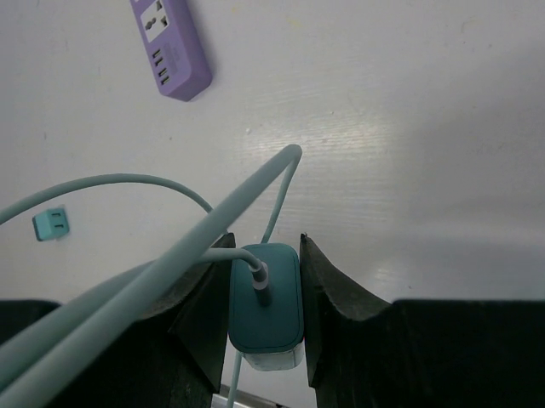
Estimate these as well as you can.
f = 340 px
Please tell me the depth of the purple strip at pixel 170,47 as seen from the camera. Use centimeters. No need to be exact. 33 cm
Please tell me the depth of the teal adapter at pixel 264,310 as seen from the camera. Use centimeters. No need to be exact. 12 cm
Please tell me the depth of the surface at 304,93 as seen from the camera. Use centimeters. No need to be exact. 30 cm
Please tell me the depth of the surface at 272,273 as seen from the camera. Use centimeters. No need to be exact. 13 cm
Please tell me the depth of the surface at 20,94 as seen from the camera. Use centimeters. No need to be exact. 55 cm
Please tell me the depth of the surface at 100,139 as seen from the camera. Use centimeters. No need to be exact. 45 cm
